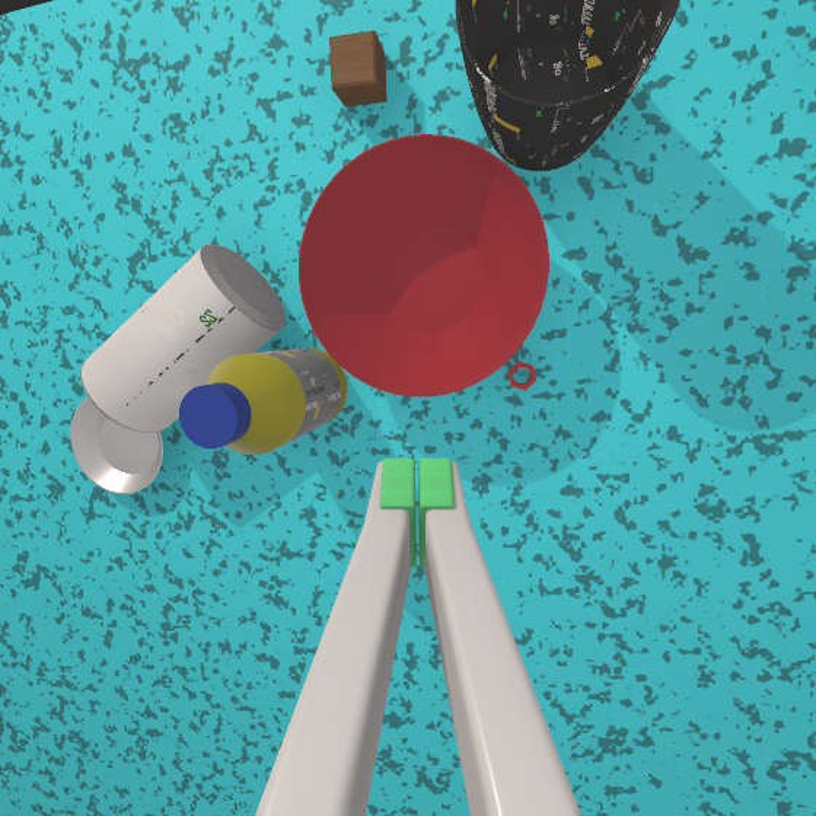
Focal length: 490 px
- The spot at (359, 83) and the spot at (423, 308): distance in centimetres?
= 13
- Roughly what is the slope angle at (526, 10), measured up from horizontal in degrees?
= 85
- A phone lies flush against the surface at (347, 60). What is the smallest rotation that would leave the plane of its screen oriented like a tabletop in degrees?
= 0
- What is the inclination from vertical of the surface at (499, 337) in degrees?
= 41
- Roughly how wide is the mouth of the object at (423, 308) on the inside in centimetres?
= 14
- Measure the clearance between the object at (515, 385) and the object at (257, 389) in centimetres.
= 11
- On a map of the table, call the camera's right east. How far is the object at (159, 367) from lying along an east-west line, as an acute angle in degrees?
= 37
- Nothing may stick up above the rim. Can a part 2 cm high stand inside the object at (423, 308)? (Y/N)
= Y
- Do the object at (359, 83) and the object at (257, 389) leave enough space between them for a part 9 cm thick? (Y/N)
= Y
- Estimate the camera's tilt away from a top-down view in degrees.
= 15
